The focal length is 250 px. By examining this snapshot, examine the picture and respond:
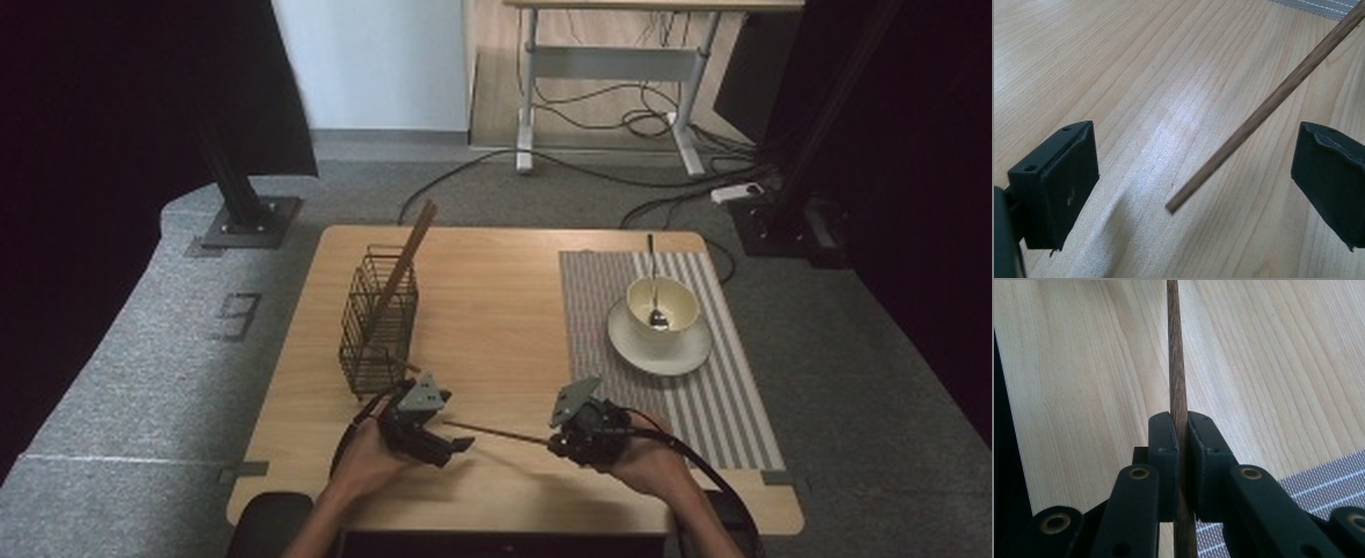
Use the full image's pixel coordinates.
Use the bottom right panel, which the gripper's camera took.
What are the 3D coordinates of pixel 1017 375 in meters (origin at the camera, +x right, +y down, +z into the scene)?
(-0.112, -0.030, 0.164)

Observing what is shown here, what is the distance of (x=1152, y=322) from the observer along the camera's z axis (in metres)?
0.19

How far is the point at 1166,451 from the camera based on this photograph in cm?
7.9

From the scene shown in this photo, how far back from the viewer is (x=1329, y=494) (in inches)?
6.98

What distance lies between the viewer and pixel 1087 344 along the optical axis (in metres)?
0.18

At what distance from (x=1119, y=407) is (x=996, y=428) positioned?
0.10 m

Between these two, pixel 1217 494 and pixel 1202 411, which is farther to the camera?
pixel 1202 411

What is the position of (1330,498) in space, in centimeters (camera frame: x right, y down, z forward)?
(10.0, 5.3, 17.7)

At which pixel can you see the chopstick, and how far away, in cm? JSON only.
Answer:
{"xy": [1177, 354], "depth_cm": 13.8}

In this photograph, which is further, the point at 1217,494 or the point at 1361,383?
the point at 1361,383

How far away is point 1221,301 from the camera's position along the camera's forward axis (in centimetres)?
19.8

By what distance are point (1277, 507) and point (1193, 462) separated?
0.107 ft

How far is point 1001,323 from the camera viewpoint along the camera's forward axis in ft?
0.56

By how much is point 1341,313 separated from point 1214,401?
0.13 m

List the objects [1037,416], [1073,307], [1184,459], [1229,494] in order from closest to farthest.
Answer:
[1229,494]
[1184,459]
[1037,416]
[1073,307]

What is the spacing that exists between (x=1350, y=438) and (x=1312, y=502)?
0.178ft

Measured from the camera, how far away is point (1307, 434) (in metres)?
0.18

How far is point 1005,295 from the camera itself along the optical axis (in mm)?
175
